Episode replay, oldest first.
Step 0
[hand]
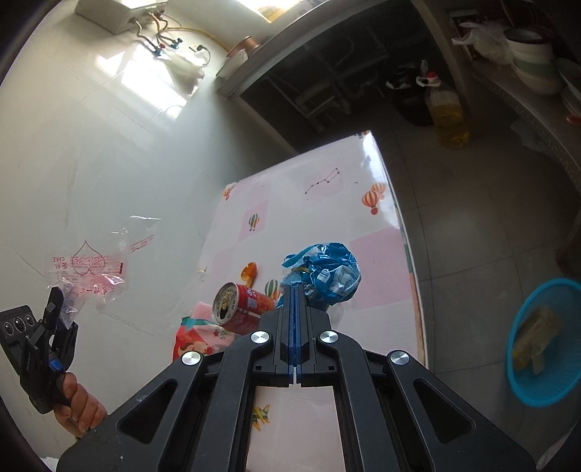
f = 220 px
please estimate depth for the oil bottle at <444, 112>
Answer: Approximately 63 centimeters.
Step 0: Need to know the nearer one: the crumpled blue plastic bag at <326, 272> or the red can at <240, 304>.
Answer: Should be the crumpled blue plastic bag.
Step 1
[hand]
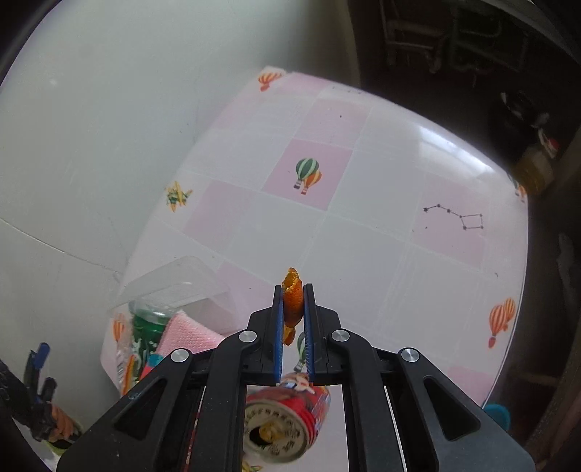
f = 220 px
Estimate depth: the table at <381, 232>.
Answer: About 21 centimeters from the camera.
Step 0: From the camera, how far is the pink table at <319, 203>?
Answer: The pink table at <319, 203> sits about 37 centimeters away.
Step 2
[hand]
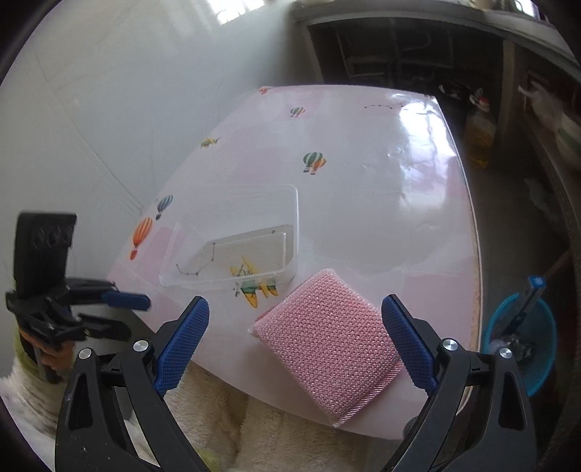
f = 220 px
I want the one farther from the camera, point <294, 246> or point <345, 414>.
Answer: Farther: point <294, 246>
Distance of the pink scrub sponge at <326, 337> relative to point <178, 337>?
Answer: Estimated: 11 centimeters.
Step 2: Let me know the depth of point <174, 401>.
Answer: 20 centimeters or so.
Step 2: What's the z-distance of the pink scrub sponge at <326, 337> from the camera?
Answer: Looks like 16 centimeters.
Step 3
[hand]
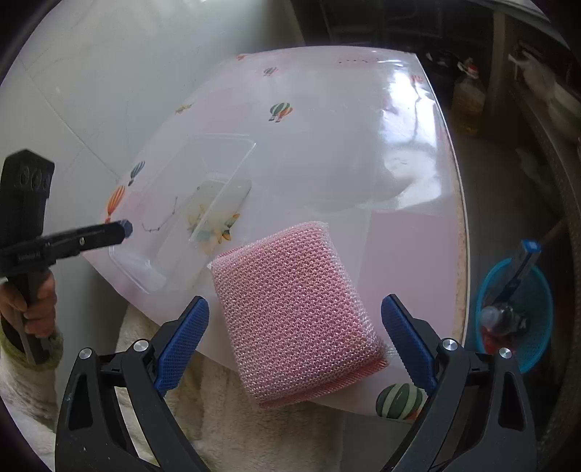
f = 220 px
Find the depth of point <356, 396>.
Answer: Depth: 12 centimeters.
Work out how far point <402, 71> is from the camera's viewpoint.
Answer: The depth is 28 centimeters.
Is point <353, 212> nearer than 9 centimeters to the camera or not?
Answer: No
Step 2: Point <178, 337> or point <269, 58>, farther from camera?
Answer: Point <269, 58>, it's more distant.
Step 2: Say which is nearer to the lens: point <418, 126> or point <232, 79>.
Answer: That's point <418, 126>.
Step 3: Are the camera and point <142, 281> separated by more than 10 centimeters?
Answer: Yes
